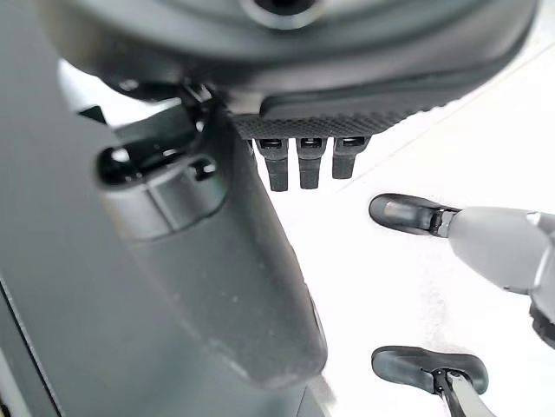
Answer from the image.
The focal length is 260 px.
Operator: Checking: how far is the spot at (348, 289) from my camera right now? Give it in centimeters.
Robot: about 53.6 cm
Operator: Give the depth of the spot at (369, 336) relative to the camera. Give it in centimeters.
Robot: about 52.8 cm
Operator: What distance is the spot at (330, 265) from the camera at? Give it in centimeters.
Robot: about 54.4 cm
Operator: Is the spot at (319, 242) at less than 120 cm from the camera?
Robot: yes
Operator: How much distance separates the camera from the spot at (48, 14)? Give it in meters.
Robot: about 0.041 m
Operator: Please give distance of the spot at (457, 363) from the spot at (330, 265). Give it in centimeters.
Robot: about 28.8 cm
